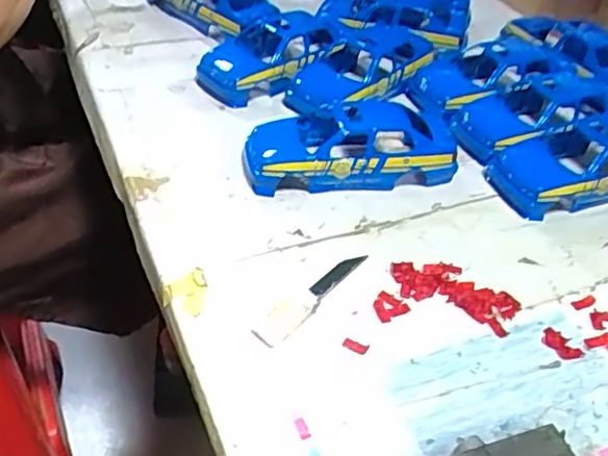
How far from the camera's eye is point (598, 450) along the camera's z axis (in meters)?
0.27

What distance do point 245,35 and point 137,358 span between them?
765 mm

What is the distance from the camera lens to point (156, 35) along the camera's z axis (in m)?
0.52

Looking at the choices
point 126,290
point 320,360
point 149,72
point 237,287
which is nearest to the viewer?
point 320,360

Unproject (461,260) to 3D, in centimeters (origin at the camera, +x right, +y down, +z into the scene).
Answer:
(8.6, 1.8, 34.8)

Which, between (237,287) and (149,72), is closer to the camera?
(237,287)

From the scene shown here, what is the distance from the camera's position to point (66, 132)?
0.67 m

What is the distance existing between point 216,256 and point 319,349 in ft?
0.26

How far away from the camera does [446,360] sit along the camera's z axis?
0.972 feet

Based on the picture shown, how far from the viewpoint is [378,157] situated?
371mm

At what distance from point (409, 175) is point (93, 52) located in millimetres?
270

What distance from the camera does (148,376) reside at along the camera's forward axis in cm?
110.8

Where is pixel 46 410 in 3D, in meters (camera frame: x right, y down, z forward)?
(-0.350, 0.248, 0.862)

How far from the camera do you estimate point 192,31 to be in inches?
20.67

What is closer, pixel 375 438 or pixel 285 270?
pixel 375 438

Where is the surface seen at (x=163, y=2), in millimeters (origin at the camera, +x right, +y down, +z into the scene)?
(-119, -191, 540)

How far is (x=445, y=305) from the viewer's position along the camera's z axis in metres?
0.32

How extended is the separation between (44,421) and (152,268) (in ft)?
2.05

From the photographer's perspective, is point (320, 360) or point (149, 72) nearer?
point (320, 360)

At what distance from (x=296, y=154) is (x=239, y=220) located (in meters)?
0.06

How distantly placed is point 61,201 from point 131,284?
0.344 ft

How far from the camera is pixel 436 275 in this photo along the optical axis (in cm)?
33.4

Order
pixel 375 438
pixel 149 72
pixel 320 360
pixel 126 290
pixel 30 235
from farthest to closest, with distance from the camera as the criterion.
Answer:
pixel 126 290, pixel 30 235, pixel 149 72, pixel 320 360, pixel 375 438
